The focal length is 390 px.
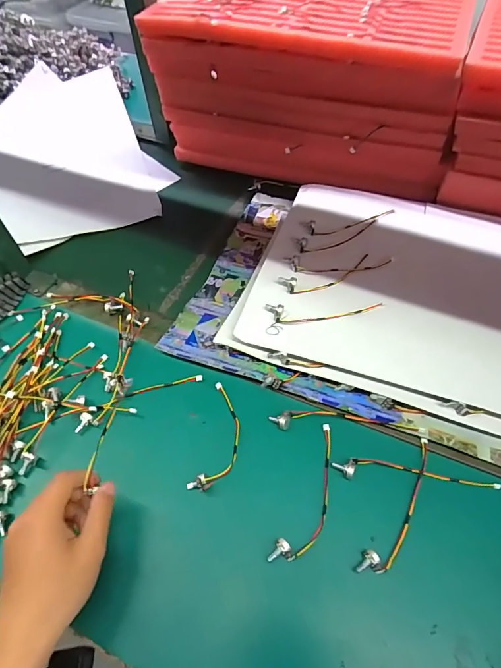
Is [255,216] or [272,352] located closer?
[272,352]

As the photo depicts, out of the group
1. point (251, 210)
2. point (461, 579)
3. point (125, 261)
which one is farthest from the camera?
point (251, 210)

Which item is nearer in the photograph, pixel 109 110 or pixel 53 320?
pixel 53 320

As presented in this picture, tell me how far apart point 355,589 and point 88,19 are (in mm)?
2868

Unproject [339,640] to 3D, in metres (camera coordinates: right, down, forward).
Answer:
(0.081, 0.281, 0.360)

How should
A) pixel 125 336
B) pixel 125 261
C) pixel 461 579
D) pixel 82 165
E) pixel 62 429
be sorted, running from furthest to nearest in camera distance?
1. pixel 82 165
2. pixel 125 261
3. pixel 125 336
4. pixel 62 429
5. pixel 461 579

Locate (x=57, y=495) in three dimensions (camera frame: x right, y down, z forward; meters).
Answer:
(-0.170, 0.142, 0.346)

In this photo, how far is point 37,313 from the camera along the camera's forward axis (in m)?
0.59

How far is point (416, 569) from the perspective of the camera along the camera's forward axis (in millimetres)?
393

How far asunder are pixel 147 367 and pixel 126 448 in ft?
0.36

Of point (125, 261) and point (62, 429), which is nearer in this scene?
point (62, 429)

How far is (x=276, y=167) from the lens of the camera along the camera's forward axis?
2.408 feet

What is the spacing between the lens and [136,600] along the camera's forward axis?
0.39 meters

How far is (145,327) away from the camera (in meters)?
0.57

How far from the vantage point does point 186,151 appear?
795 mm

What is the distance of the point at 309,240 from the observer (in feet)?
1.98

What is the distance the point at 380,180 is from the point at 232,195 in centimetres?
27.0

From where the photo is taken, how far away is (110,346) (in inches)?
21.69

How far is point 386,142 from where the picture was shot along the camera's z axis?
650 millimetres

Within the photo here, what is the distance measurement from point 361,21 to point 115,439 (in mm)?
700

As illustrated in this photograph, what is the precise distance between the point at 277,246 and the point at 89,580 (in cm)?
46.6

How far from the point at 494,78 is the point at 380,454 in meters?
0.55

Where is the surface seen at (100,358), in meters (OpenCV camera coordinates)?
(-0.205, 0.034, 0.538)
